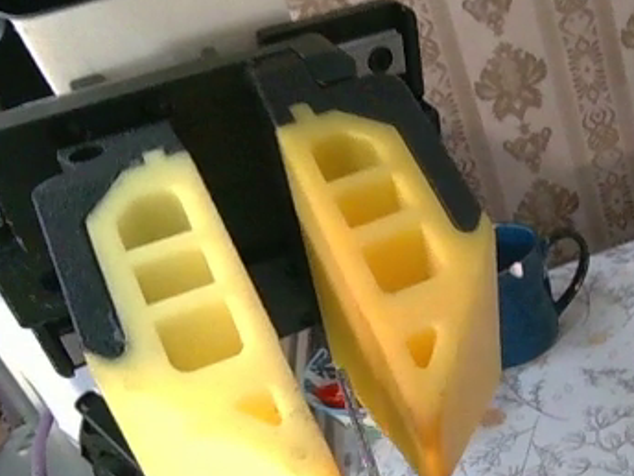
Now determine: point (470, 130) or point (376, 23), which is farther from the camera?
Point (470, 130)

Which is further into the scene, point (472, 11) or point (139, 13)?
Point (472, 11)

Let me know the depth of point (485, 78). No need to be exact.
26 inches

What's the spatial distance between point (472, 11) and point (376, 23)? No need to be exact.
21 inches

